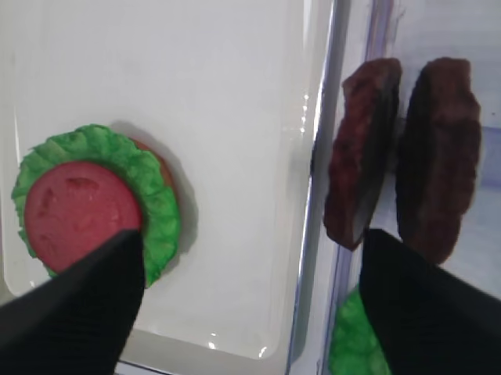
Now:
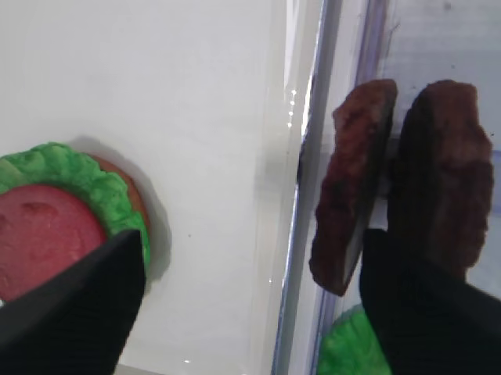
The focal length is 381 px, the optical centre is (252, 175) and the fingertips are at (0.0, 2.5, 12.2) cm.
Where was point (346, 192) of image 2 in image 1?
[353, 149]
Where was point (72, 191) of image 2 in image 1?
[111, 168]
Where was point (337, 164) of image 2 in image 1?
[346, 125]
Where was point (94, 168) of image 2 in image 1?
[130, 147]
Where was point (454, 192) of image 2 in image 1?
[447, 145]
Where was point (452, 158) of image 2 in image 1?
[445, 116]
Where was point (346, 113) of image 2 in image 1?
[353, 82]
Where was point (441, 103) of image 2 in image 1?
[437, 74]
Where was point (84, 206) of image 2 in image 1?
[122, 182]
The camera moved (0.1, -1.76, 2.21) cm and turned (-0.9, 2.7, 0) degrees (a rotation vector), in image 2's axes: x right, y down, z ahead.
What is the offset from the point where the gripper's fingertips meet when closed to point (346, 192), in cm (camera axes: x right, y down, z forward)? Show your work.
In image 1: (353, 149)
Lens distortion: small
Corrected for the turn = (353, 149) rotated by (0.9, -2.7, 0) degrees = (334, 143)
Shift in y = 143 - 192 = -49 px
Pixels from centre = 143 - 175 = -32 px
Depth = (focal length * move down - pixels from centre * move ahead) / shift = (381 * (-1.76) - (-32) * 2.21) / (-49) = (-670.56 - (-70.72)) / (-49) = -599.84 / (-49) = 12.2 cm
Right of the camera = (x - centre x) * depth / focal length = (346 - 252) * 12.2 / 381 = 3.0 cm
Down from the camera = (y - centre y) * depth / focal length = (192 - 175) * 12.2 / 381 = 0.5 cm
Offset = (right, down, depth) - fingertips = (3.0, 0.5, 12.2) - (0.0, 2.5, 12.2) = (3.0, -2.0, 0.0) cm
Is that point where the fingertips would close? no
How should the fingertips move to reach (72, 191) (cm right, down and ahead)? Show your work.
In image 1: (111, 168)
Lens distortion: small
Corrected for the turn = (111, 168) rotated by (0.9, -2.7, 0) degrees = (90, 162)
Shift in y = 162 - 191 = -29 px
Pixels from centre = 162 - 175 = -13 px
Depth = (focal length * move down - pixels from centre * move ahead) / shift = (381 * (-1.76) - (-13) * 2.21) / (-29) = (-670.56 - (-28.73)) / (-29) = -641.83 / (-29) = 22.1 cm
Right of the camera = (x - centre x) * depth / focal length = (72 - 252) * 22.1 / 381 = -10.4 cm
Down from the camera = (y - centre y) * depth / focal length = (191 - 175) * 22.1 / 381 = 0.9 cm
Offset = (right, down, depth) - fingertips = (-10.4, 0.9, 22.1) - (0.0, 2.5, 12.2) = (-10.4, -1.6, 9.9) cm
Is that point where the fingertips would close? no
